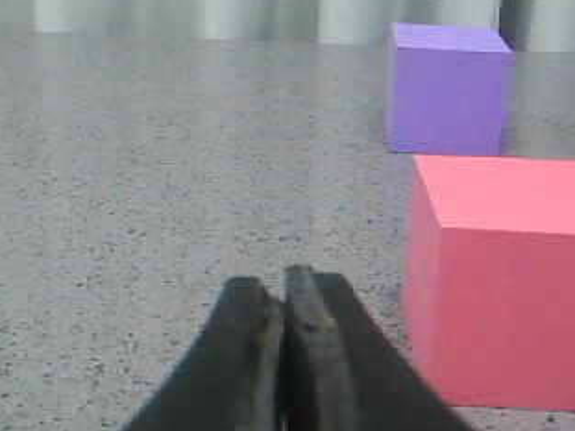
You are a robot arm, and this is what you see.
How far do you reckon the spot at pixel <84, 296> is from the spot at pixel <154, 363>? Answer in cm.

5.3 centimeters

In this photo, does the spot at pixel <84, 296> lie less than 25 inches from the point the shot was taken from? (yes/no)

Yes

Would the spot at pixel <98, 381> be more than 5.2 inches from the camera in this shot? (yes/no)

Yes

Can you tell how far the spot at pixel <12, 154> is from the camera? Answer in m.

0.473 meters

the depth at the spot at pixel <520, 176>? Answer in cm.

30.6 centimeters

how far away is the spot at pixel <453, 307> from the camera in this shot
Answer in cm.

27.9 centimeters

